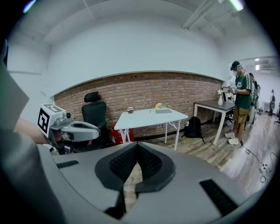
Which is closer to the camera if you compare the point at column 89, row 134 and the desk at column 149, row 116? The point at column 89, row 134.
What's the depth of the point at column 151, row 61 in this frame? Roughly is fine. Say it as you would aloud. One hundred centimetres.
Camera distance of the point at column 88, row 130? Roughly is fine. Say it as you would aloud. Fourteen centimetres.
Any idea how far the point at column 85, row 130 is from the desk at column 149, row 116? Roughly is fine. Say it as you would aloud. Seventy-one centimetres.
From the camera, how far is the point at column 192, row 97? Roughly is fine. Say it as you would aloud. One hundred thirty-four centimetres.
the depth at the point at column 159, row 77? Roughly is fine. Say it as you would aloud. One hundred twenty centimetres.
